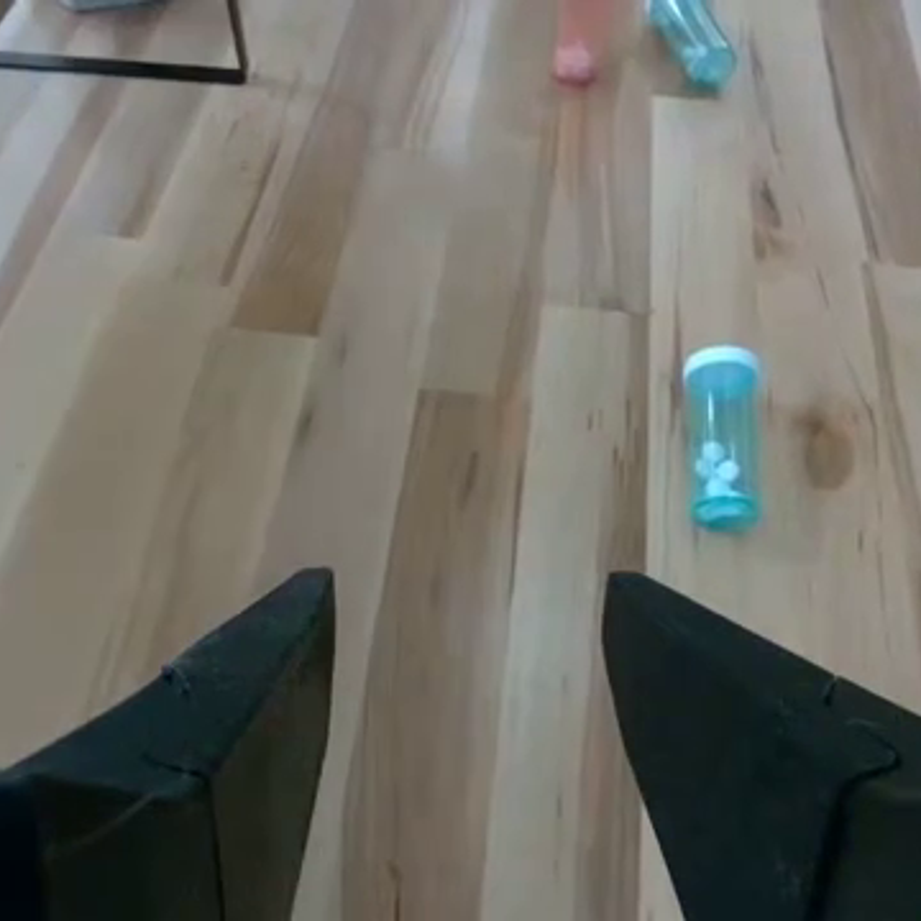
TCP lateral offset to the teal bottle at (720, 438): 10.0 centimetres to the right
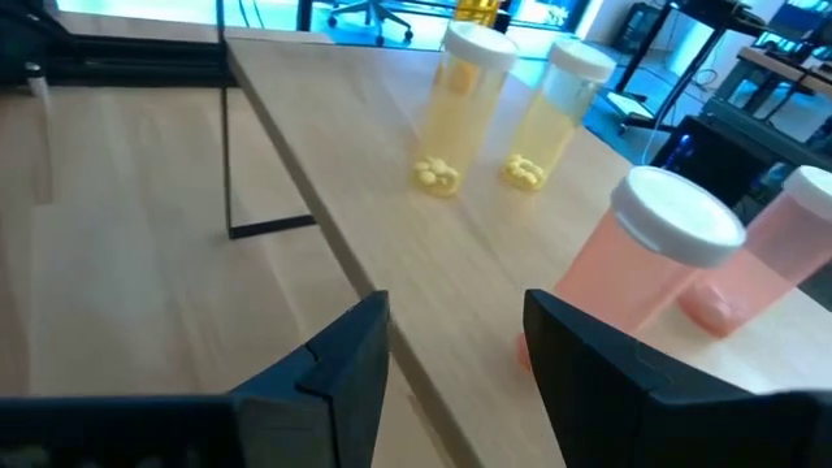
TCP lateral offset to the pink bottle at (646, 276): 3.6 centimetres to the right
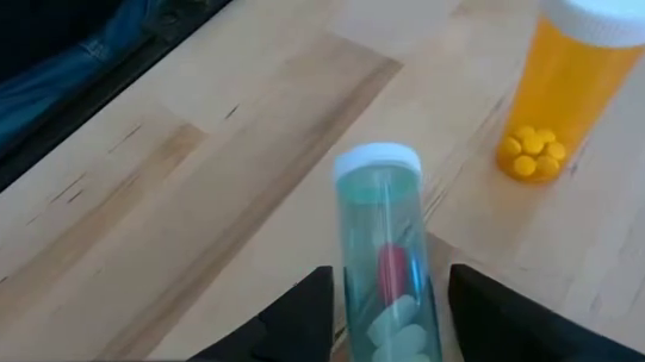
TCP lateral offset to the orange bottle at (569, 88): 3.7 centimetres to the right
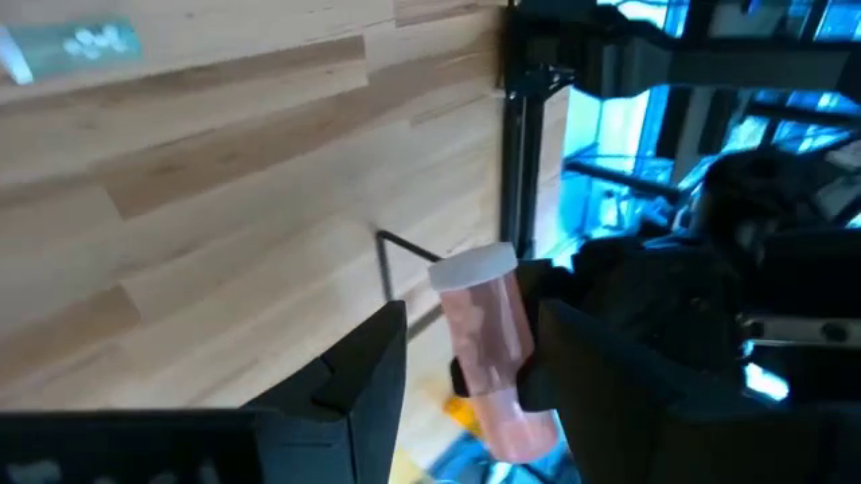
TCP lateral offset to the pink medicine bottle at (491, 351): 0.6 centimetres to the right
